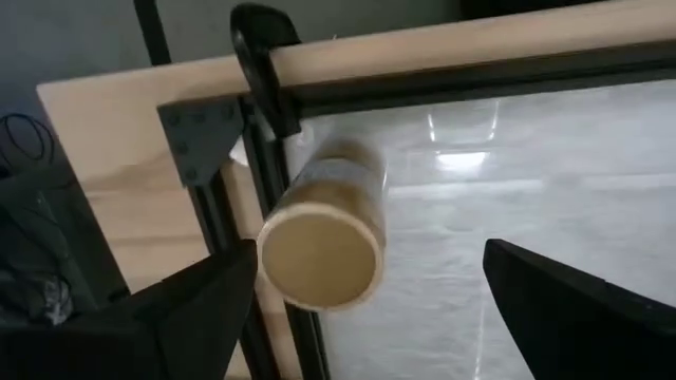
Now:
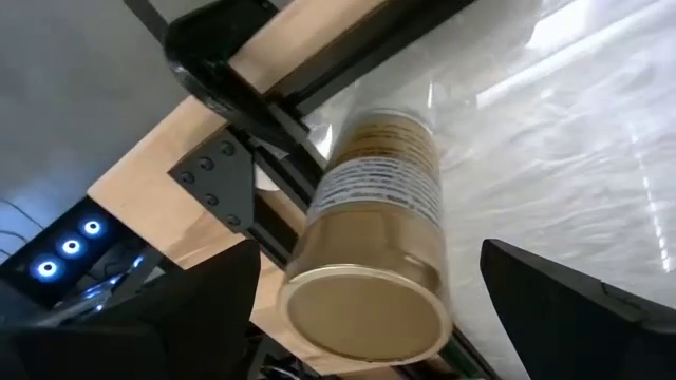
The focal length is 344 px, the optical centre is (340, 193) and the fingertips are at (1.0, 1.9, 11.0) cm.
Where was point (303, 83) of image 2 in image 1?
[314, 96]
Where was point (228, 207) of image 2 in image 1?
[193, 160]
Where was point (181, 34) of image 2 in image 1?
[249, 15]
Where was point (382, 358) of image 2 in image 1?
[312, 301]
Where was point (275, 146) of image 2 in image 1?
[271, 128]
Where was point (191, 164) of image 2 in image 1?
[184, 110]
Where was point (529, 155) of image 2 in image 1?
[435, 220]
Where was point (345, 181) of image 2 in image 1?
[336, 167]
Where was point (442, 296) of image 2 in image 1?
[383, 253]
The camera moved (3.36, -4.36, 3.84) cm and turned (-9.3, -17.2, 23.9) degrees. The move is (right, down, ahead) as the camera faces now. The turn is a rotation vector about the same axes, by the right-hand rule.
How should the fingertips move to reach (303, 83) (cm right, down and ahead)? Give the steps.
In image 1: (314, 96)
Lens distortion: small
Without the rotation = (314, 96) rotated by (9.3, 17.2, -23.9) degrees = (365, 31)
Parallax in x = 365 − 303 = 62 px
Pixels from centre = 365 − 340 = 25 px
Depth = (focal length × move right − pixels from centre × move ahead) ÷ parallax = (344 × 3.36 − 25 × 3.84) ÷ 62 = (1155.84 − 96) ÷ 62 = 1059.84 ÷ 62 = 17.1 cm
Right of the camera = (x − centre x) × depth ÷ focal length = (303 − 340) × 17.1 ÷ 344 = -1.8 cm
Down from the camera = (y − centre y) × depth ÷ focal length = (83 − 193) × 17.1 ÷ 344 = -5.5 cm
Offset = (right, down, depth) − fingertips = (-1.8, -5.5, 17.1) − (1.0, 1.9, 11.0) = (-2.8, -7.4, 6.1) cm
If I closed now, would that point be between the fingertips? no
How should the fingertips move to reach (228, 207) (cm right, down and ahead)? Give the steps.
In image 1: (193, 160)
Lens distortion: small
Without the rotation = (193, 160) rotated by (9.3, 17.2, -23.9) degrees = (289, 147)
Parallax in x = 289 − 228 = 61 px
Pixels from centre = 289 − 340 = -51 px
Depth = (focal length × move right − pixels from centre × move ahead) ÷ parallax = (344 × 3.36 − (-51) × 3.84) ÷ 61 = (1155.84 − (-195.84)) ÷ 61 = 1351.68 ÷ 61 = 22.2 cm
Right of the camera = (x − centre x) × depth ÷ focal length = (228 − 340) × 22.2 ÷ 344 = -7.2 cm
Down from the camera = (y − centre y) × depth ÷ focal length = (207 − 193) × 22.2 ÷ 344 = 0.9 cm
Offset = (right, down, depth) − fingertips = (-7.2, 0.9, 22.2) − (1.0, 1.9, 11.0) = (-8.2, -1.0, 11.2) cm
If I closed now, would that point be between the fingertips? no
